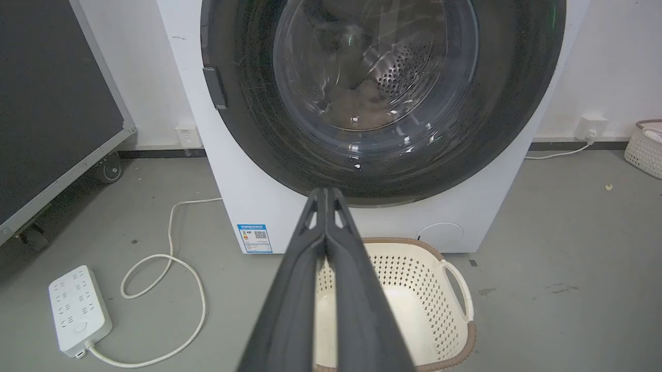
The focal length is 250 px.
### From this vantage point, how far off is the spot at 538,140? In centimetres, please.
approx. 101.5 centimetres

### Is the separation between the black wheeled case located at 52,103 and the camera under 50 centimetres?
no

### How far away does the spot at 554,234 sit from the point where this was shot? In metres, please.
approx. 0.712 metres

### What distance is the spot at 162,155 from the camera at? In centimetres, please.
approx. 115.1 centimetres

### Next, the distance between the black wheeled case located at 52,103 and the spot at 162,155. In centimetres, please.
approx. 45.2 centimetres

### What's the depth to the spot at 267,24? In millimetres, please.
approx. 351 millimetres

